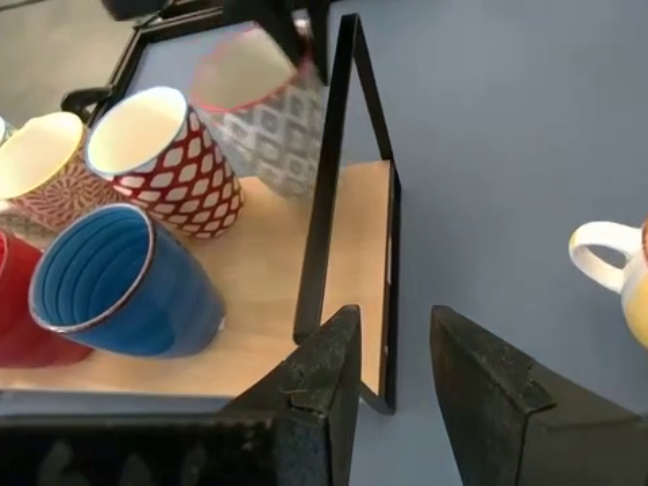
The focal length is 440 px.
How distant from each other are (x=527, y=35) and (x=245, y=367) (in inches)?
17.35

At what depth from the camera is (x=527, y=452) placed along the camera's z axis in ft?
0.187

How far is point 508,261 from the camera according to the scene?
0.341 m

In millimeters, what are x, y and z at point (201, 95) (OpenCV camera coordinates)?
(-81, -98, 298)

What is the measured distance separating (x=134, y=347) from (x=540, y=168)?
13.69 inches

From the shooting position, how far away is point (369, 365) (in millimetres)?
290

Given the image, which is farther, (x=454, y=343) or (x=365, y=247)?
(x=365, y=247)

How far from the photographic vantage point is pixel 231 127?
289mm

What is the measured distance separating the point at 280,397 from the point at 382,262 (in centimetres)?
26.9

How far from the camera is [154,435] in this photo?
0.036m

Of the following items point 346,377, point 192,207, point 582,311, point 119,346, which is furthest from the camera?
point 192,207

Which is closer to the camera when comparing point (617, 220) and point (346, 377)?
point (346, 377)

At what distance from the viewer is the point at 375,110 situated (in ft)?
1.065

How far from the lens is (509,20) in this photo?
1.565ft

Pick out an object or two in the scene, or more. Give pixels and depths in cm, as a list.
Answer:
- held mug (258, 115): 27.5 cm
- red-and-white patterned mug (164, 161): 30.3 cm

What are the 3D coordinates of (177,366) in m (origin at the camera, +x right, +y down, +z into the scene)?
(-0.110, 0.094, 0.338)

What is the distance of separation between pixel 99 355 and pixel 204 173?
173 mm

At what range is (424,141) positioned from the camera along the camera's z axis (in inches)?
16.87
